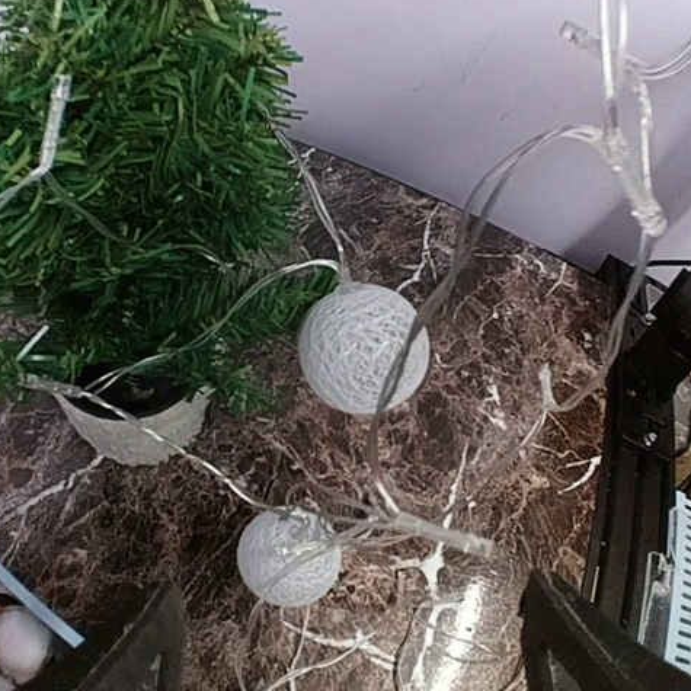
1. Which way should the camera pan to push the round white pot at pixel 117,440 out of the frame as quickly as possible: left or right?
Right.
2. Trimming one side off the image so that the part of the round white pot at pixel 117,440 is cut out, which side goes, the right or left?
Left.
3. After swapping the positions of the smaller white ball at pixel 21,636 and the white woven ball at pixel 275,541 in an editor, which side of the smaller white ball at pixel 21,636 is the white woven ball at pixel 275,541 on, left or right?
Left.
4. Should the camera pan right to bring the smaller white ball at pixel 21,636 to the centre of the shot?
No.
